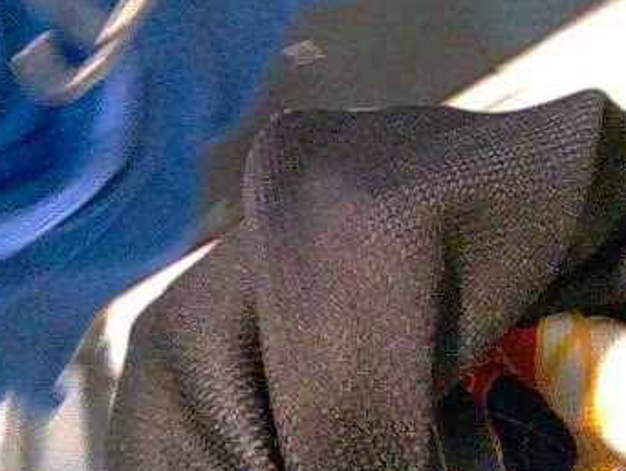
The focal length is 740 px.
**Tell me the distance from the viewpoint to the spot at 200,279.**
0.084 metres.

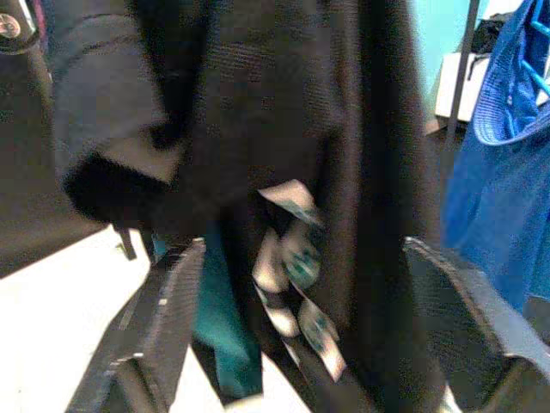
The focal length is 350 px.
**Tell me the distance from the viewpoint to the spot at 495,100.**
0.486 metres.

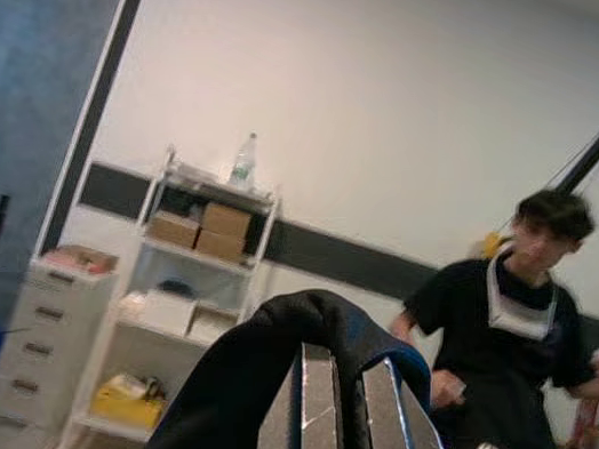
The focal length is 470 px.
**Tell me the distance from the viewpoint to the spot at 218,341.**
0.126 metres.

